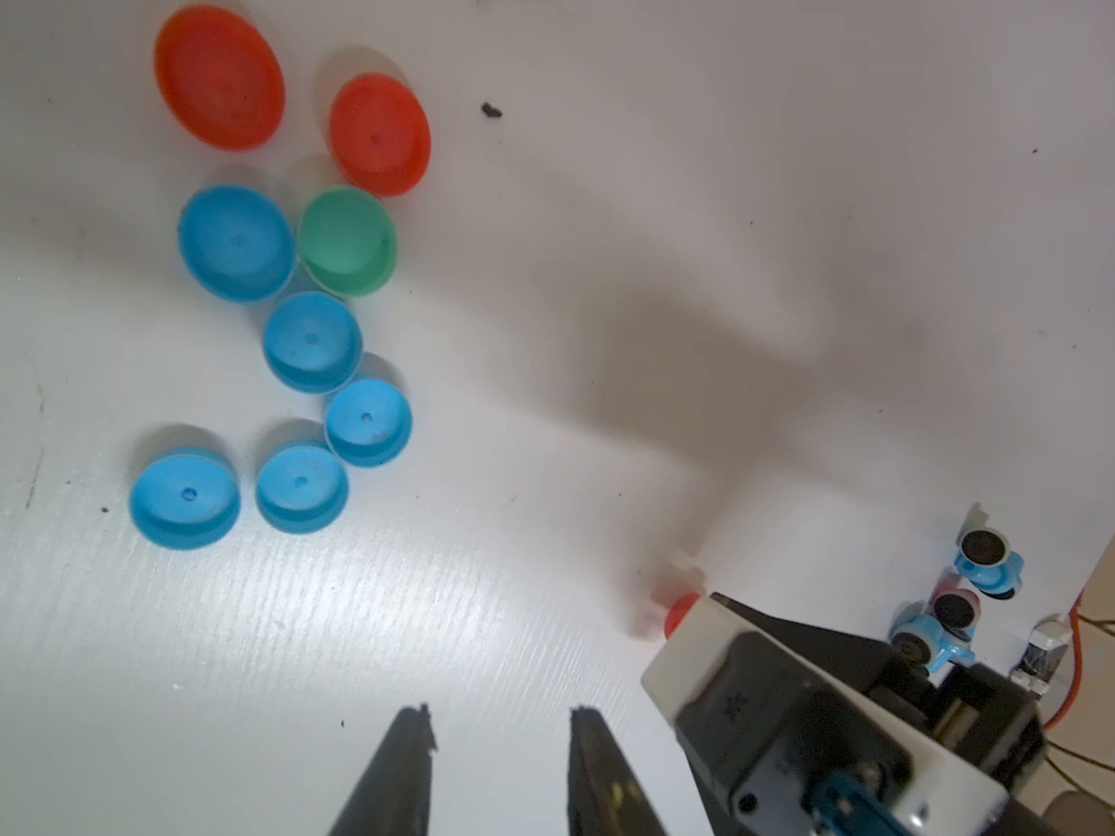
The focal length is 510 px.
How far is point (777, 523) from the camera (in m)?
0.270
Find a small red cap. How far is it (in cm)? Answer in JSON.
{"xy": [219, 76], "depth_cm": 11.9}
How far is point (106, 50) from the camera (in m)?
0.111
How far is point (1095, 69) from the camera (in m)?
0.269
